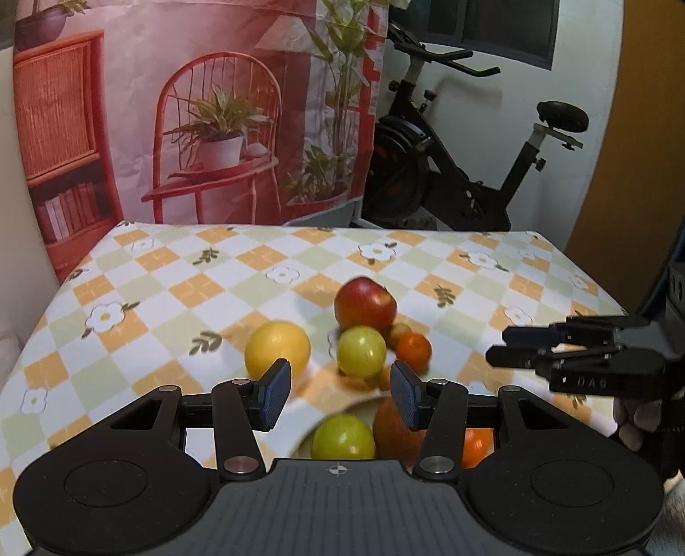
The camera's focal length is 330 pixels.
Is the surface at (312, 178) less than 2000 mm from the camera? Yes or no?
Yes.

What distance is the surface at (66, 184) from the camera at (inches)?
20.2 in.

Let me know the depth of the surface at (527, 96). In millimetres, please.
1115 mm.

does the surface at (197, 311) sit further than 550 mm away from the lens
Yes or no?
No.

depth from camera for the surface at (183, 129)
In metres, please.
0.701 m.

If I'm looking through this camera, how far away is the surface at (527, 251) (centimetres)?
56.5 cm.

